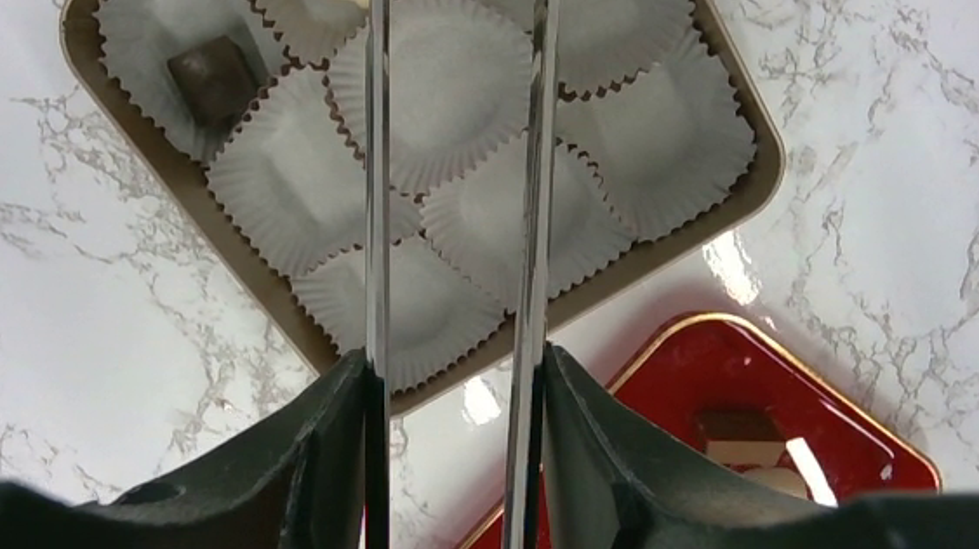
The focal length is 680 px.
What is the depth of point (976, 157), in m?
0.281
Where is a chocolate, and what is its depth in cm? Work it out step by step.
Pixel: (214, 79)
Edges: (198, 46), (236, 122)
Size in the image = sqrt((236 - 198)^2 + (122 - 46)^2) = 85 px
True size ≈ 3.1 cm
Depth = focal length * true size / size in the image = 680 * 3.1 / 85 = 24.8 cm
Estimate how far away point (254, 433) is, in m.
0.095
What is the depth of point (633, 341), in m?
0.311
